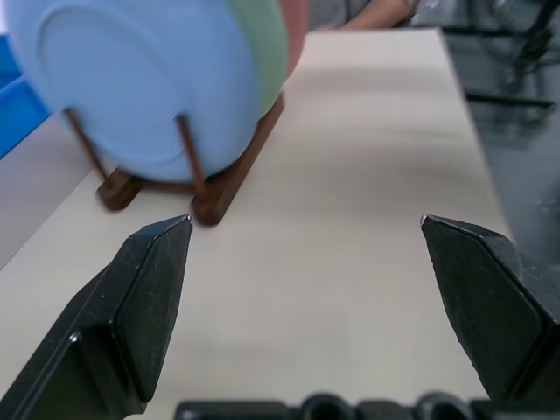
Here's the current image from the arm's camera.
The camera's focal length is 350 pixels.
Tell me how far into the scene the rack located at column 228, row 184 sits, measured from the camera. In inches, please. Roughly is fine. roughly 12 inches
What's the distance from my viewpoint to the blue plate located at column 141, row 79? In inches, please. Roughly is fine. roughly 9 inches
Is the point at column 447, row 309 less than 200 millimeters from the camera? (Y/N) Y
